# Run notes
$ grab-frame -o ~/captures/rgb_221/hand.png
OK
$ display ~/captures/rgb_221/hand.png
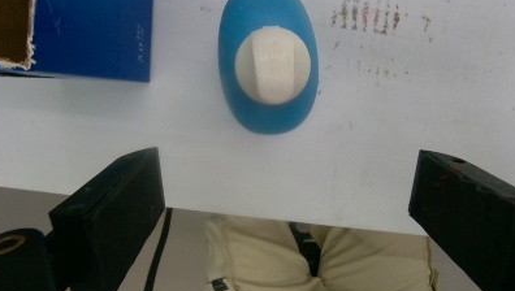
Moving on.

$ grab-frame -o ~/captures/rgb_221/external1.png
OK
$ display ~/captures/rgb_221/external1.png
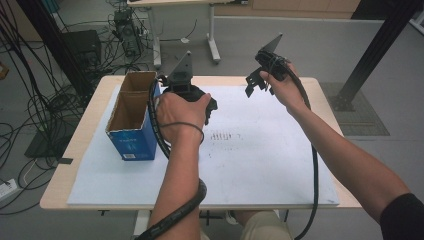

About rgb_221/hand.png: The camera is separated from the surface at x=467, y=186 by seventy-two millimetres.
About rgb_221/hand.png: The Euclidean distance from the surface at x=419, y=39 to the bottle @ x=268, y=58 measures two hundred sixty-nine millimetres.
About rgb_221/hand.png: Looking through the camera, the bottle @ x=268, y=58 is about one hundred thirteen millimetres away.
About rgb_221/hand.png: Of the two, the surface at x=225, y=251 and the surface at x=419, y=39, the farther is the surface at x=225, y=251.
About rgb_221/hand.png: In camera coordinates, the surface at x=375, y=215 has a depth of three hundred forty-two millimetres.
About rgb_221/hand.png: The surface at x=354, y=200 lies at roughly three hundred thirty-eight millimetres from the camera.
